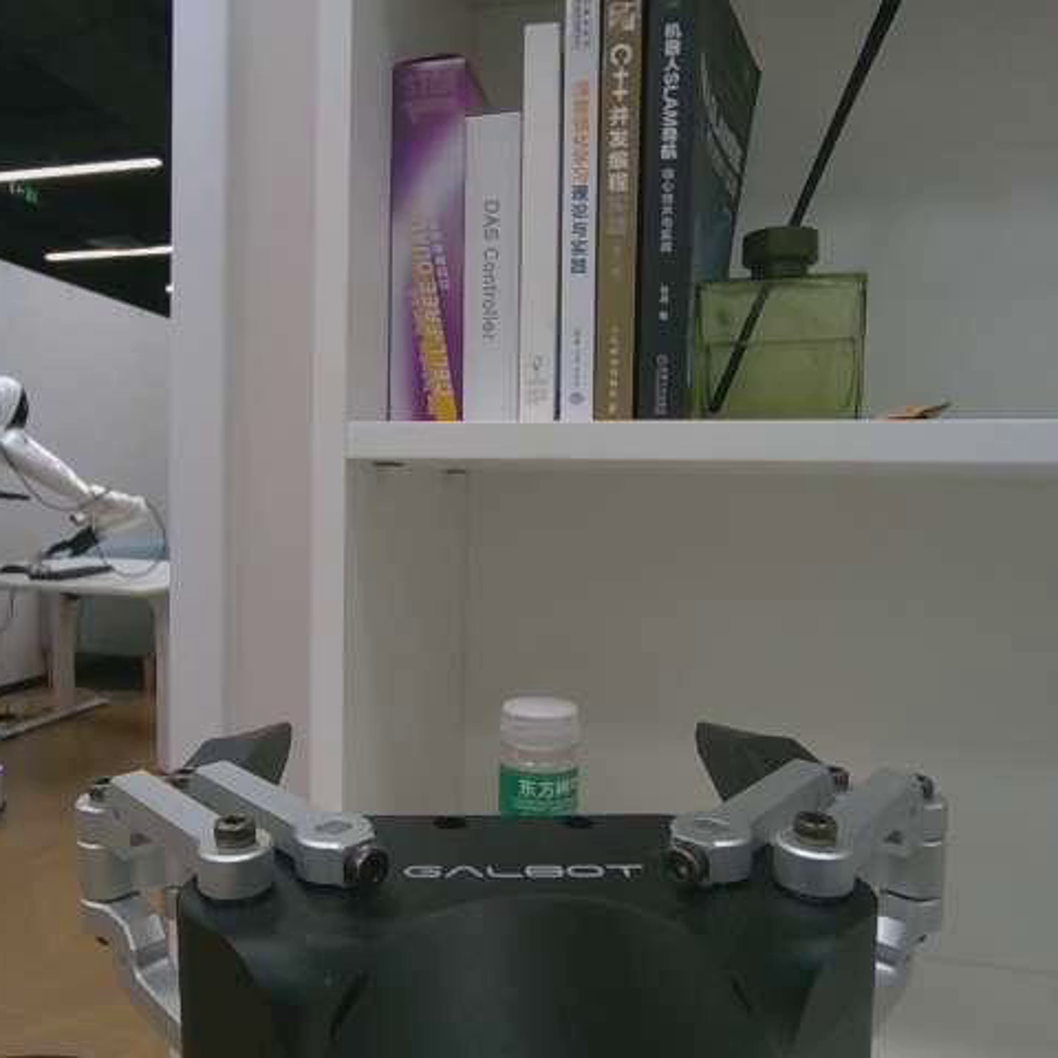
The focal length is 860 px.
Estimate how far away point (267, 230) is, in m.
0.692
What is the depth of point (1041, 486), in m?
0.545
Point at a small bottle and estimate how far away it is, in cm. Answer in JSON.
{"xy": [538, 783], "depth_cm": 42.3}
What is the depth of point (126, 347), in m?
4.955
